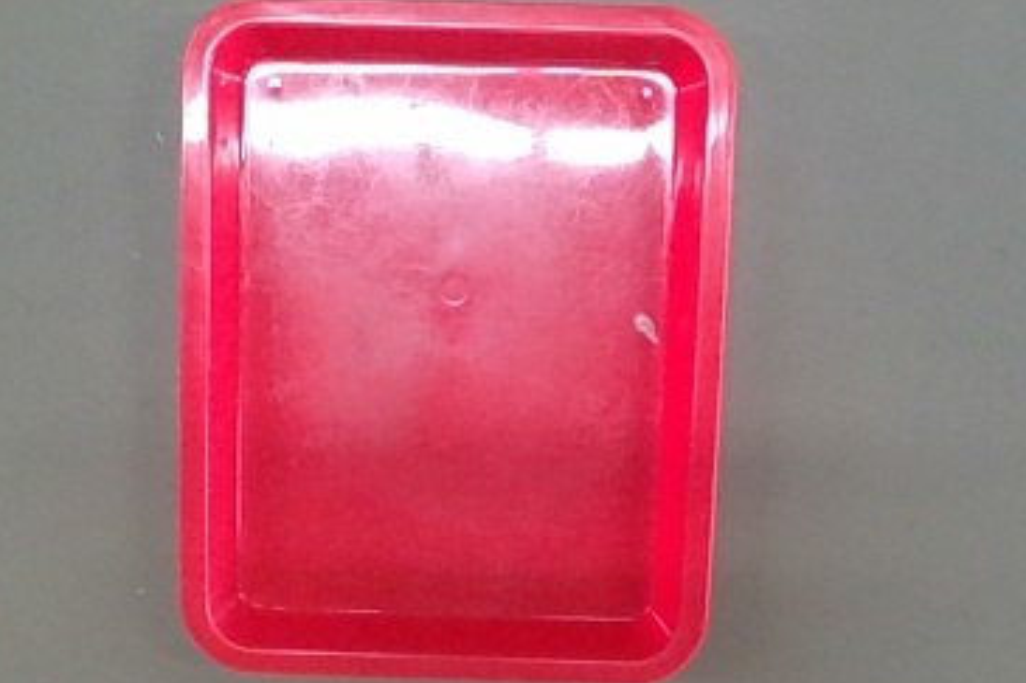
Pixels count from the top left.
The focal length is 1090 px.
Q1. Range to the plain red tray at (459, 203)? A rough figure will do.
A1. 554 millimeters.

Q2. Can the hand, opened 640 millimeters, get around the plain red tray at (459, 203)? (Y/N)
A2. Y.

